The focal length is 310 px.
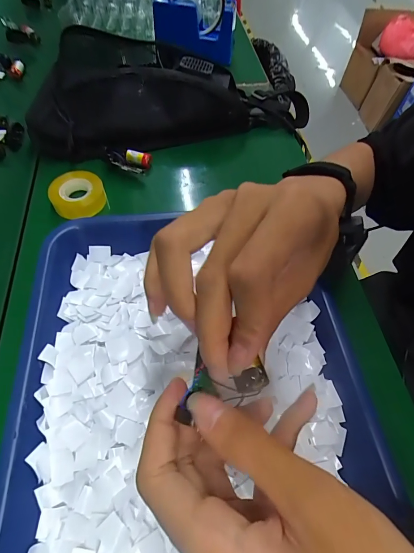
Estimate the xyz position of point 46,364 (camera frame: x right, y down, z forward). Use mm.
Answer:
(-120, 66, 232)

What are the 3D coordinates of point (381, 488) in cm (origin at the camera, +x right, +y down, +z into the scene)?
(11.7, 14.2, 20.8)

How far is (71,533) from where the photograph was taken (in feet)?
0.634

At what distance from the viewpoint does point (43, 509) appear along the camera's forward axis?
197 mm

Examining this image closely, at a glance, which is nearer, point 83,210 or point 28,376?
point 28,376

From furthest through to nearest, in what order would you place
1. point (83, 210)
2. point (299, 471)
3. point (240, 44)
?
point (240, 44) → point (83, 210) → point (299, 471)

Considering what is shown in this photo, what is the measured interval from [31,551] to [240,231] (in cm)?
22.5

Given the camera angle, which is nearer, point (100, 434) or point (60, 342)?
point (100, 434)

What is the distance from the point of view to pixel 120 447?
0.703 ft

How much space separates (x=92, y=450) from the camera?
210mm

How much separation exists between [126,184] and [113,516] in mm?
327

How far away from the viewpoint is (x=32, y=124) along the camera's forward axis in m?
0.354

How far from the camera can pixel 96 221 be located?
297mm

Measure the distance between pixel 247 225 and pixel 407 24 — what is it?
260.3 centimetres

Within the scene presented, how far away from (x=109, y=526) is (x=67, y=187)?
31.8cm

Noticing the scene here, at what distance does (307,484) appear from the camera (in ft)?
0.372

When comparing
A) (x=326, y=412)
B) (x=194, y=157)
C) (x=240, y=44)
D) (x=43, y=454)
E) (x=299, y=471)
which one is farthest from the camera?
(x=240, y=44)

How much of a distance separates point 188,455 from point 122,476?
8.7cm

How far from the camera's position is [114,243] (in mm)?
307

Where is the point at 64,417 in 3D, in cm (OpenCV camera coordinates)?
(-10.0, 9.8, 21.6)

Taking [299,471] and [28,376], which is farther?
[28,376]

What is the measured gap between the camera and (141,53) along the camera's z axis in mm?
410

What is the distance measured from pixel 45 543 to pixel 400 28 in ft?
8.906
